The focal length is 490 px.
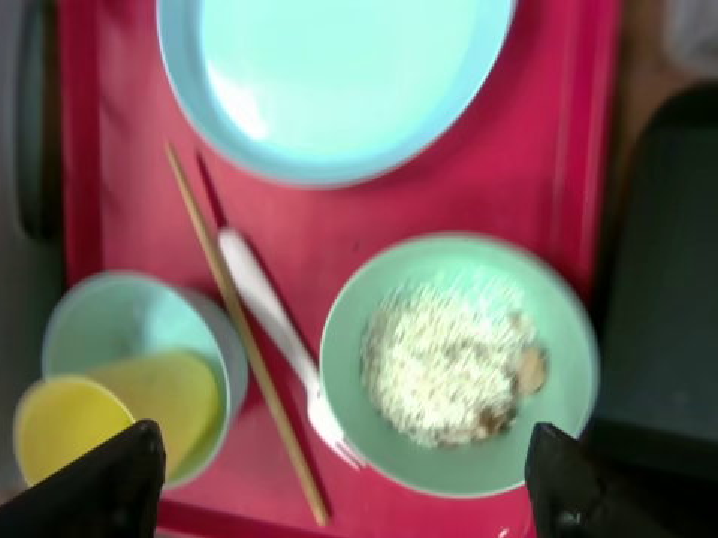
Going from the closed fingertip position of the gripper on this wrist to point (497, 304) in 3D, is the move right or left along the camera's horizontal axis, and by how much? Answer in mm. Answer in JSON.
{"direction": "right", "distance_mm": 74}

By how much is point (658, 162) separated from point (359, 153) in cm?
14.4

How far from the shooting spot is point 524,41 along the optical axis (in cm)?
23.9

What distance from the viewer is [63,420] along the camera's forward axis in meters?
0.237

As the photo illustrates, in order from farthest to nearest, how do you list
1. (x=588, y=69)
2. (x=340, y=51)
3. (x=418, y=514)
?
(x=418, y=514)
(x=340, y=51)
(x=588, y=69)

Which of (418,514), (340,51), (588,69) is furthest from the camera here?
(418,514)

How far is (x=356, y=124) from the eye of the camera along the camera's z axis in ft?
0.847

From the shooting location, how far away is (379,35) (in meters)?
0.250

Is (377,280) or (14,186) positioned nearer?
(377,280)

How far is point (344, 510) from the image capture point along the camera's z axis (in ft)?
0.951

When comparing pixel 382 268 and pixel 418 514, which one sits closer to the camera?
pixel 382 268

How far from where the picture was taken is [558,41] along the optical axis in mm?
235

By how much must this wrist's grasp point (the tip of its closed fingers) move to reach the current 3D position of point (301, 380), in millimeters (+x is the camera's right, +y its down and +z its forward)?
(-31, 31, 190)

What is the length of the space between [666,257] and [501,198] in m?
0.081

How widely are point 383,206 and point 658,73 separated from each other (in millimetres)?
143

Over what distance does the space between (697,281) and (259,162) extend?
227 millimetres

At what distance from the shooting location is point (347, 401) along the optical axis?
264 millimetres

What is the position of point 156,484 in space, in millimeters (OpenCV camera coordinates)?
(-39, 41, 91)

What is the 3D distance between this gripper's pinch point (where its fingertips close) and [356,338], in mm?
171

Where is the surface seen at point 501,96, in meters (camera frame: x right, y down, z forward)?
(0.071, -0.086, 0.244)

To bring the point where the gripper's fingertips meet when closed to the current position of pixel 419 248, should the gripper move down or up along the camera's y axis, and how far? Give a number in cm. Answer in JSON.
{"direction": "up", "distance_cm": 4.5}

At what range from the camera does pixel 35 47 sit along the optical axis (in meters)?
0.281

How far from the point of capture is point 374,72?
253 mm

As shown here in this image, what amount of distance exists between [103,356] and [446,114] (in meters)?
0.246

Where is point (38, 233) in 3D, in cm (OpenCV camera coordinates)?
(-20.5, -2.2, 30.2)

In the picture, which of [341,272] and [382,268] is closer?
[382,268]

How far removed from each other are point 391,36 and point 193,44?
0.368ft
